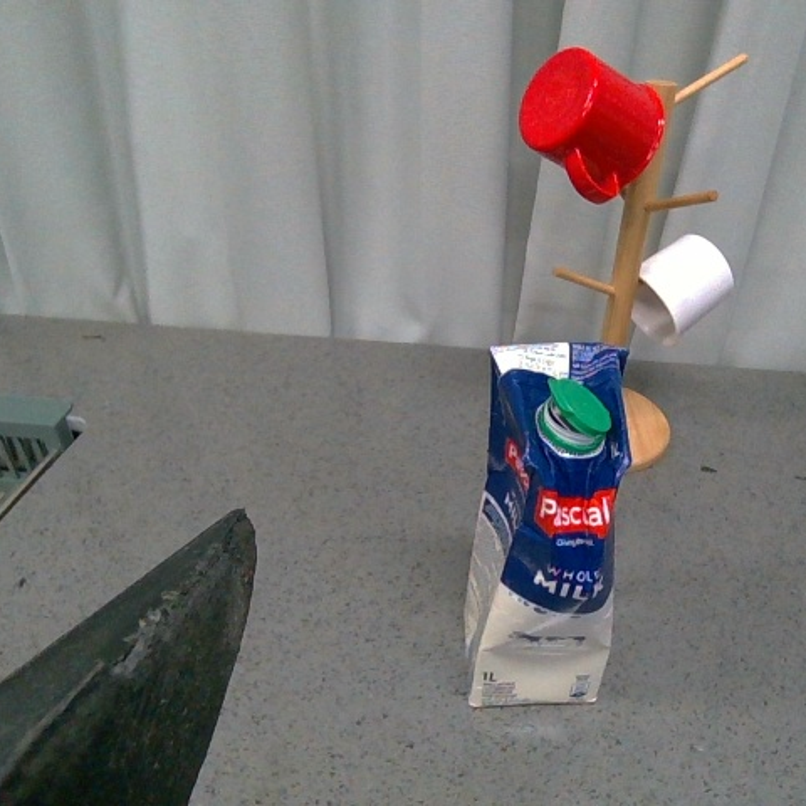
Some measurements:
How do I get my jaws over to the red cup? Need all three directions.
6.9 cm to the right, 1.7 cm up and 36.2 cm forward

